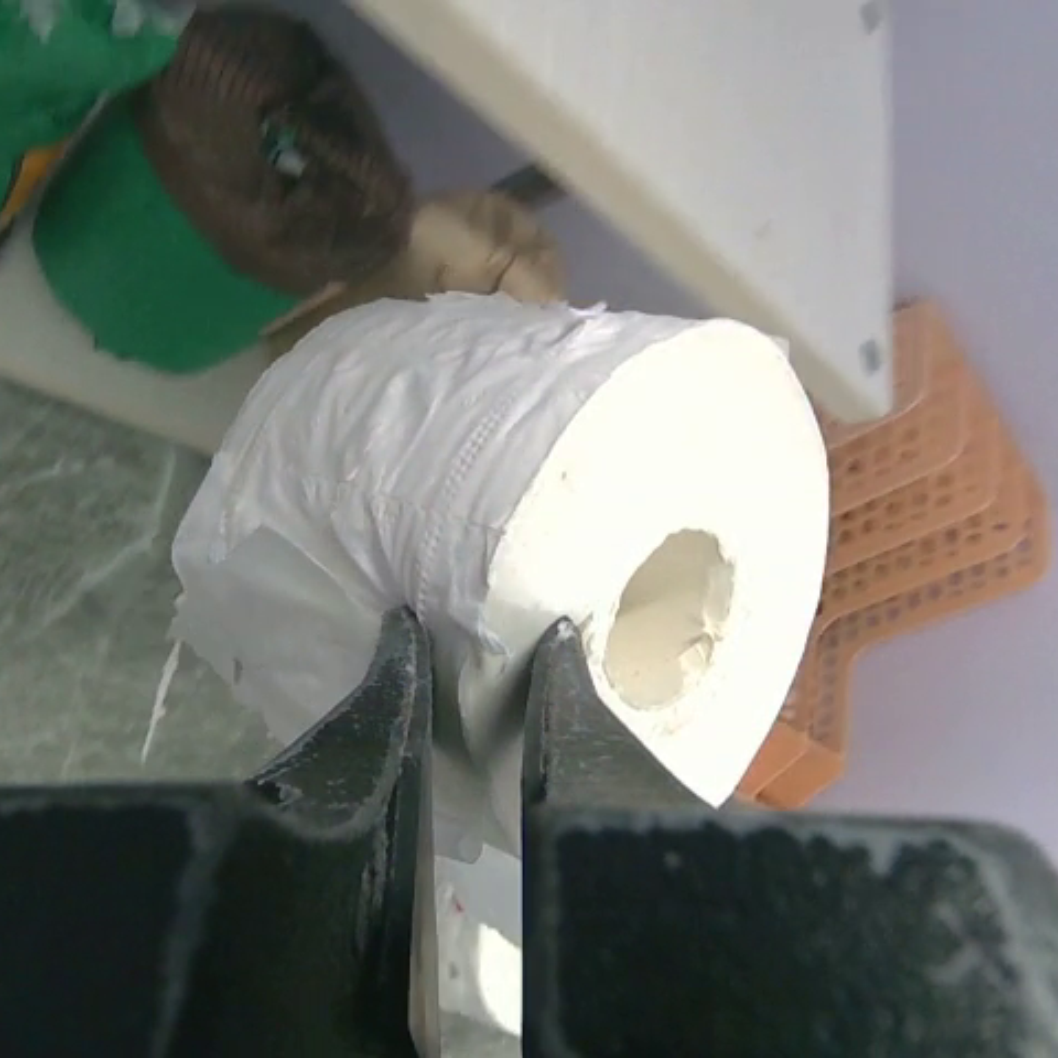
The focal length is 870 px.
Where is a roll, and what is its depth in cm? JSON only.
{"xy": [499, 463], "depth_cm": 13.4}
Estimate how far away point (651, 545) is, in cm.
15.3
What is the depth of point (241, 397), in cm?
43.8
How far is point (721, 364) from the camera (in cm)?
15.4
